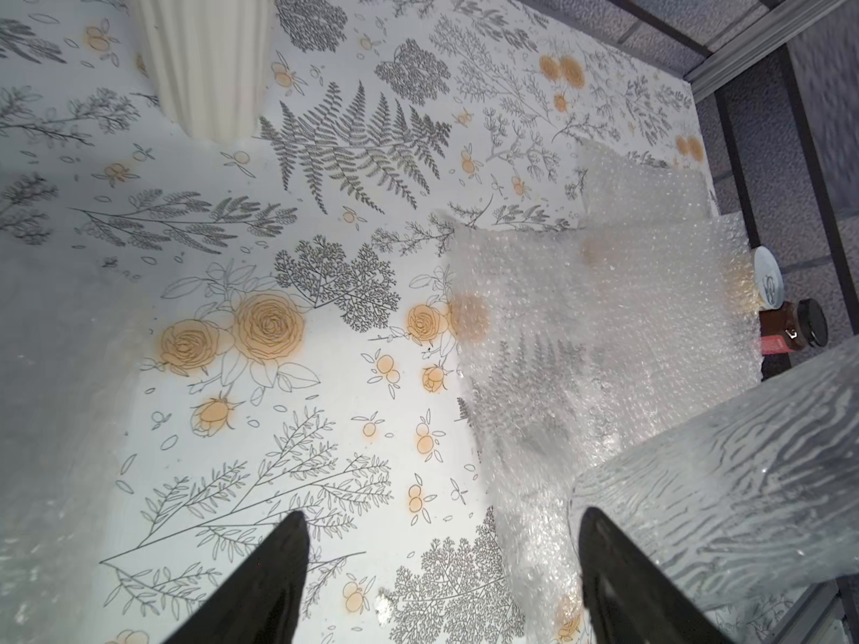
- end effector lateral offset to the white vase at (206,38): 4.0 in to the left
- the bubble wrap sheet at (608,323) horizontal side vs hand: Right
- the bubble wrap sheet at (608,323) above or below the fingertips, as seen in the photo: Above
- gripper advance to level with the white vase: 5.1 in
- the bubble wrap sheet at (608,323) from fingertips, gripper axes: 6.7 in to the right / 3.2 in down / 10.4 in forward
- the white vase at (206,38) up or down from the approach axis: Up
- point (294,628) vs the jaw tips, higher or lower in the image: Lower
